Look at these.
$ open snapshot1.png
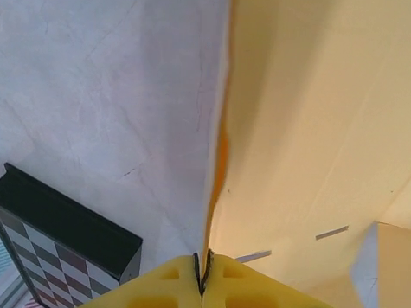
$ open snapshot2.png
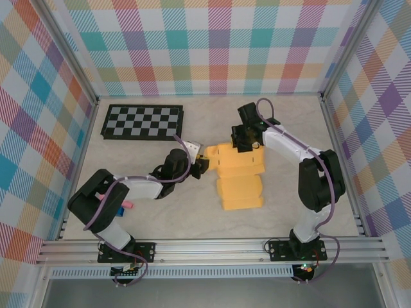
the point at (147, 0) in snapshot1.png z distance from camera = 0.165 m
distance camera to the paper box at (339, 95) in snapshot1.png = 0.153 m
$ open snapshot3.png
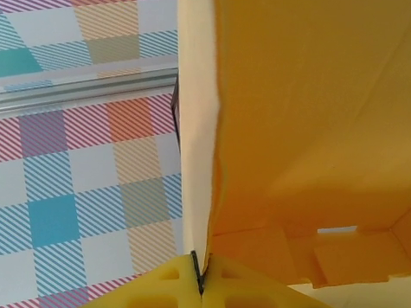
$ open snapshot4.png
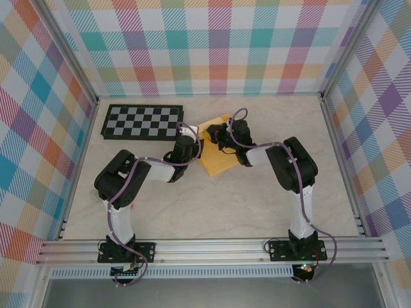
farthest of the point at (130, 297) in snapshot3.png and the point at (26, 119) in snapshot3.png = the point at (26, 119) in snapshot3.png
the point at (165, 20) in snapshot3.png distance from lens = 0.526 m
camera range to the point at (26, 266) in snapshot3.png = 0.614 m
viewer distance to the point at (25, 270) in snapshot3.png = 0.613 m
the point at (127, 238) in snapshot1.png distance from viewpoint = 0.340 m
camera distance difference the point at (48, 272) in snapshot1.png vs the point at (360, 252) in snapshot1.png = 0.215 m
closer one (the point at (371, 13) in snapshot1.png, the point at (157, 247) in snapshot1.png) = the point at (371, 13) in snapshot1.png
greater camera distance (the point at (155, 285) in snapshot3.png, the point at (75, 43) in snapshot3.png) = the point at (75, 43) in snapshot3.png
